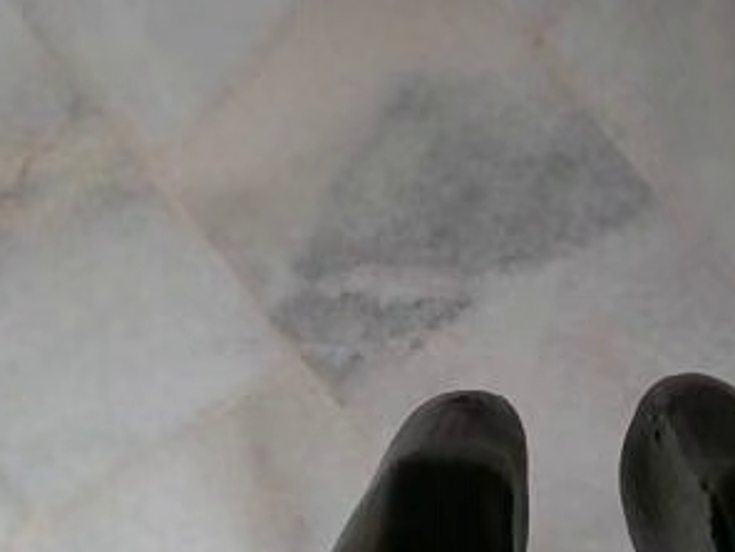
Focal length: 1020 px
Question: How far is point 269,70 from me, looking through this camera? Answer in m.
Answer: Looks like 0.723 meters.

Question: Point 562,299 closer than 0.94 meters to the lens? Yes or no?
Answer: Yes

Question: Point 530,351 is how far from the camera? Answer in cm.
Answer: 65.9 centimeters or so.

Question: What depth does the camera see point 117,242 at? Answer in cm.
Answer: About 75.6 centimeters.

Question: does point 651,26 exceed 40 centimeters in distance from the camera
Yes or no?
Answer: Yes

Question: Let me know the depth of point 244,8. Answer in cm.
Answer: 73.0 centimeters, roughly.

